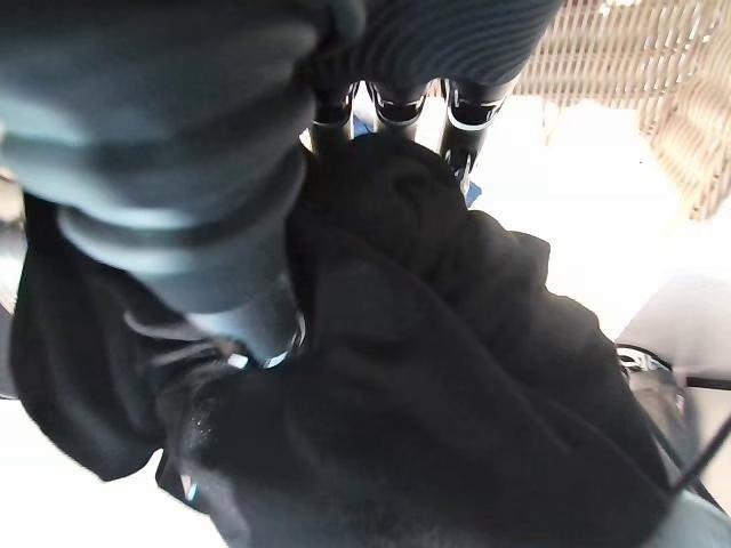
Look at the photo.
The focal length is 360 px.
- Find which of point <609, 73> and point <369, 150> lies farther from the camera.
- Point <609, 73>
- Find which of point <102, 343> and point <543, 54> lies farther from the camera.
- Point <543, 54>
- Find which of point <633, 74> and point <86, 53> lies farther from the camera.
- Point <633, 74>
